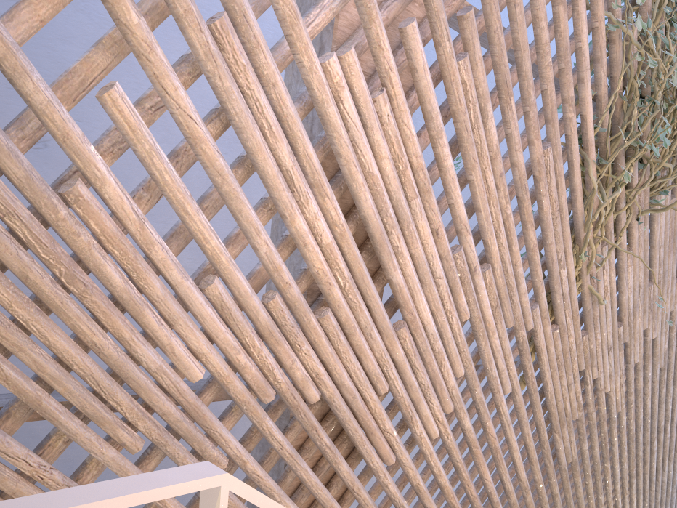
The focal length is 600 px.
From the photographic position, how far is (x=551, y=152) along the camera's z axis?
171 centimetres

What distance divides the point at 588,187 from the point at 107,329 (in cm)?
150

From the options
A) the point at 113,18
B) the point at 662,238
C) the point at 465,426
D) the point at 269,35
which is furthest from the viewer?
the point at 269,35

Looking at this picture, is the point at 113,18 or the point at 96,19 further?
the point at 96,19

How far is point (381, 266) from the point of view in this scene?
1.34 m

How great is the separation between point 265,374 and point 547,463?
1.49 meters

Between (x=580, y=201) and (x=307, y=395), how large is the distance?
42.7 inches

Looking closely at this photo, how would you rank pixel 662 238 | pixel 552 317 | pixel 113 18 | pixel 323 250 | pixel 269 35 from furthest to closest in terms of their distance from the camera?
1. pixel 269 35
2. pixel 662 238
3. pixel 552 317
4. pixel 323 250
5. pixel 113 18

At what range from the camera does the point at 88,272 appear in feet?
3.09

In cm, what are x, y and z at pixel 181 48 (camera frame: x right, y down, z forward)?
(-58, -70, 265)

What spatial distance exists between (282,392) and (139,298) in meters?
0.35

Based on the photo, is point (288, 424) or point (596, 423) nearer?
point (288, 424)

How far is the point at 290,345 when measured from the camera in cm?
118

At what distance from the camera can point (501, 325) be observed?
1.70 m

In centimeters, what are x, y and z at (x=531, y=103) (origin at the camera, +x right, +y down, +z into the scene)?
(44, -32, 161)

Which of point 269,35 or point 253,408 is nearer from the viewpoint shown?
point 253,408

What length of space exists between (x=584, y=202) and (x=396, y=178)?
0.89 metres

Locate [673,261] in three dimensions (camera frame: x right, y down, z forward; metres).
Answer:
(1.35, 0.03, 2.58)

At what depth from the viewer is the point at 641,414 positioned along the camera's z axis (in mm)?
2806

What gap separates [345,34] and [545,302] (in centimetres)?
96

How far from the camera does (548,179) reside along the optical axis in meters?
1.74

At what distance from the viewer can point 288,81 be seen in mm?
1357

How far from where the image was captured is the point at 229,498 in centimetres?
108
